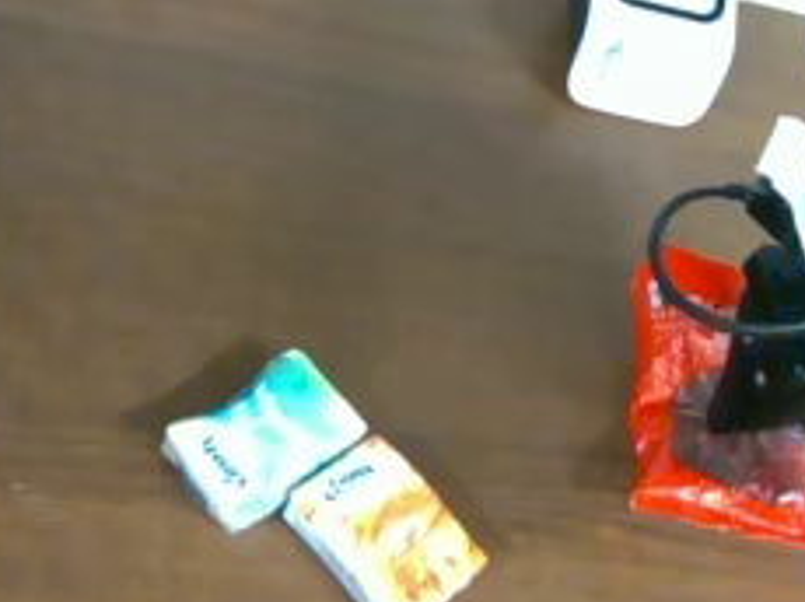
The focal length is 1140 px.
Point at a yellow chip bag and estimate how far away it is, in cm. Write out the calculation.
Location: (365, 512)
Edges: (337, 574), (433, 493)
Apparent size = sqrt((433 - 337)**2 + (574 - 493)**2) = 126 px
True size ~ 5.4 cm
Distance from the camera = focal length * true size / apparent size = 1140 * 5.4 / 126 = 48.9 cm
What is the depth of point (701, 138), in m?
0.70
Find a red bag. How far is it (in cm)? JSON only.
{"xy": [729, 481], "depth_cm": 52.2}
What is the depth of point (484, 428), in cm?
55.7
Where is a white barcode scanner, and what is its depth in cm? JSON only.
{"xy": [652, 5], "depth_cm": 65.0}
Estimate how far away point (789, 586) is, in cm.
55.6
